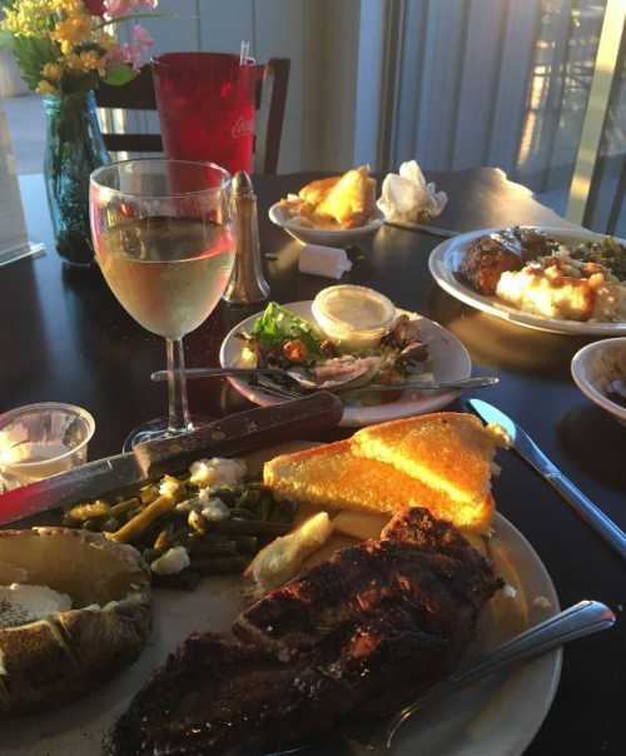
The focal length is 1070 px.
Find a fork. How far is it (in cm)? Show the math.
Location: (468, 675)
Edge pixels: (266, 755), (606, 607)
Apparent span = sqrt((606 - 266)^2 + (755 - 607)^2) = 371 px
Actual span: about 15.4 cm
Depth = focal length * actual span / apparent span = 1070 * 15.4 / 371 = 44.4 cm
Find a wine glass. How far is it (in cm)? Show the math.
Location: (164, 255)
Edge pixels: (159, 158), (174, 433)
Apparent span = sqrt((174 - 159)^2 + (433 - 158)^2) = 275 px
Actual span: about 13.9 cm
Depth = focal length * actual span / apparent span = 1070 * 13.9 / 275 = 54.1 cm
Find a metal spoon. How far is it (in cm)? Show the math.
Location: (331, 383)
Edge pixels: (153, 373), (498, 381)
Apparent span = sqrt((498 - 153)^2 + (381 - 373)^2) = 345 px
Actual span: about 19.6 cm
Depth = focal length * actual span / apparent span = 1070 * 19.6 / 345 = 60.8 cm
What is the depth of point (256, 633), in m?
0.438
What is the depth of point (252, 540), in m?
0.511
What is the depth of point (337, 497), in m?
0.525
